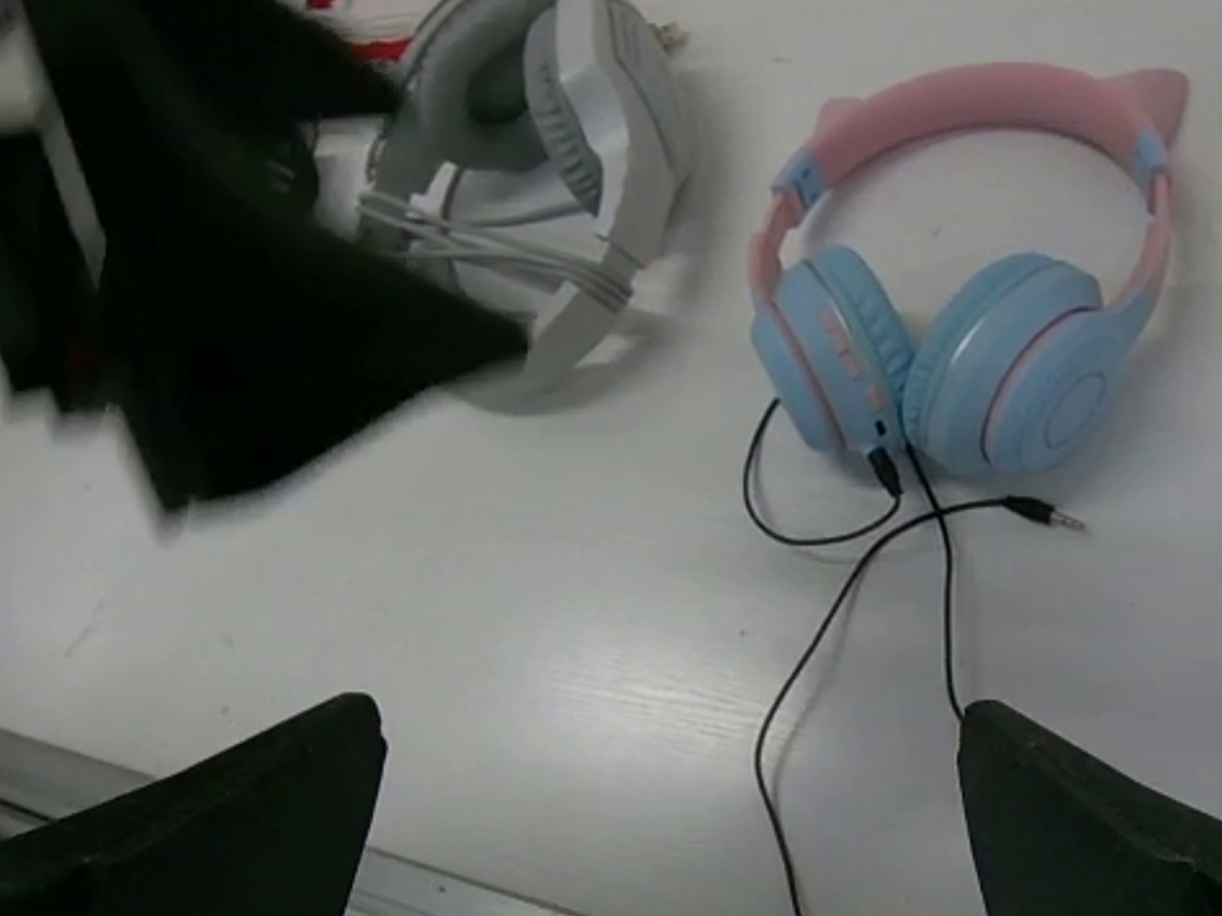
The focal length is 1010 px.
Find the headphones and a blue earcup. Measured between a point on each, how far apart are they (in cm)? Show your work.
Headphones: at (1009, 379), depth ≈ 36.6 cm
Blue earcup: at (832, 340), depth ≈ 39.4 cm
Difference across the image ≈ 6.4 cm
Depth difference = 39.4 - 36.6 = 2.8 cm
Straight-line distance = sqrt(difference across the image^2 + depth difference^2) = sqrt(6.4^2 + 2.8^2) = 7.0 cm
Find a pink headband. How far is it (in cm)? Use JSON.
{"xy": [1130, 114], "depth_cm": 42.6}
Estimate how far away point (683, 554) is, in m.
0.475
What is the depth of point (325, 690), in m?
0.534
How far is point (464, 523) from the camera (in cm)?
53.0
